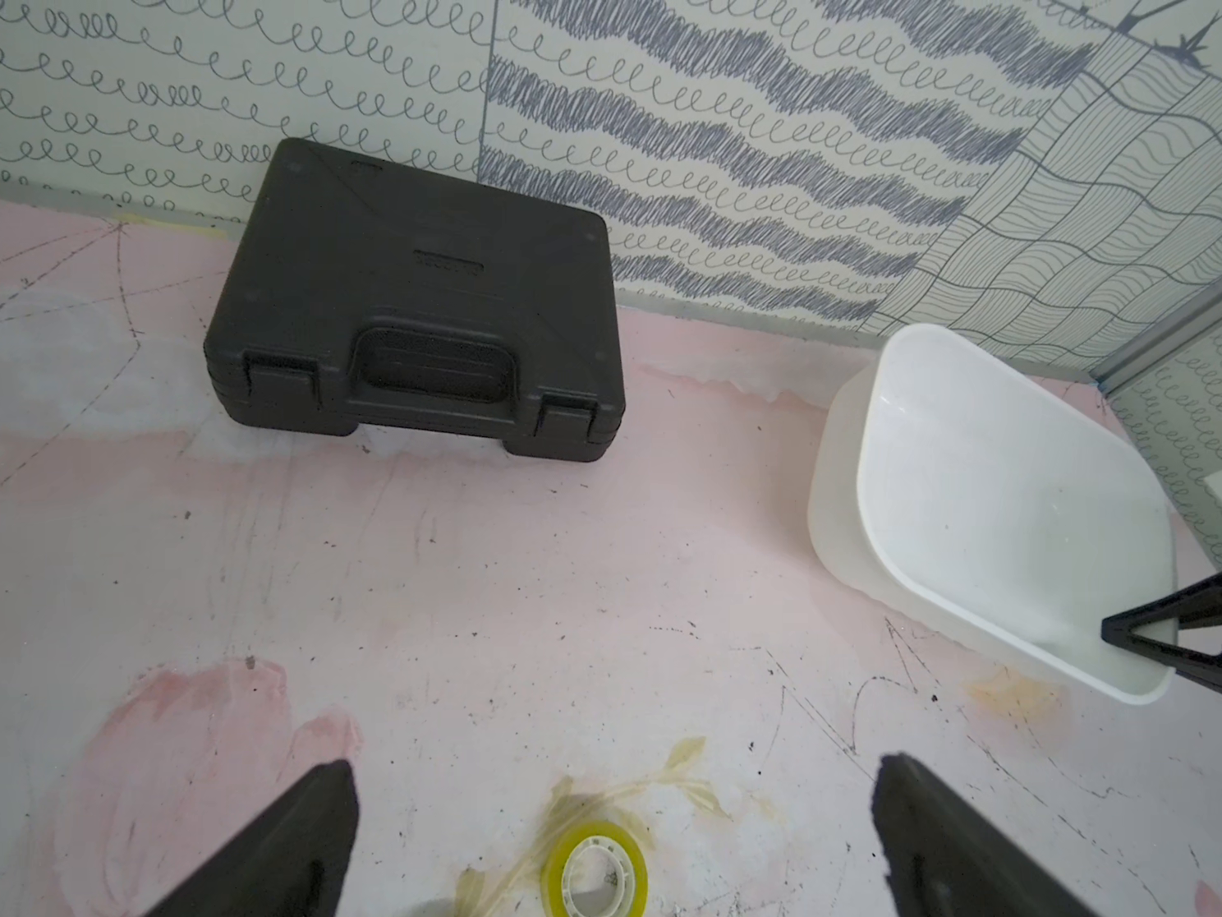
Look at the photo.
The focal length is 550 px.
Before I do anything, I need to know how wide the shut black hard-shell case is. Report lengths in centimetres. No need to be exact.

23

